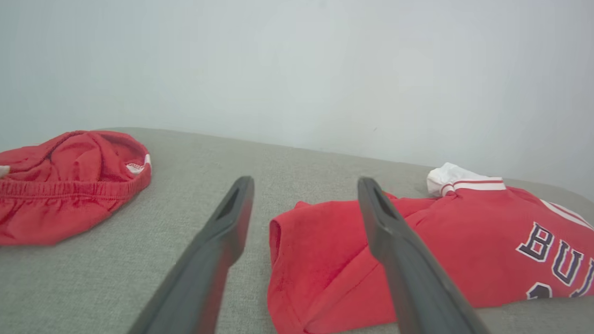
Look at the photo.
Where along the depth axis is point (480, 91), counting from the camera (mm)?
~638 mm.
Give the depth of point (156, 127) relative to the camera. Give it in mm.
~643 mm.
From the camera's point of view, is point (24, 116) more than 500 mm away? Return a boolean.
True
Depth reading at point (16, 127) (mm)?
~627 mm.
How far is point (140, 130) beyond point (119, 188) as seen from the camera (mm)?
~221 mm.
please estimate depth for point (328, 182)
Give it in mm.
~376 mm.
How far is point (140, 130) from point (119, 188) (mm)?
~264 mm.
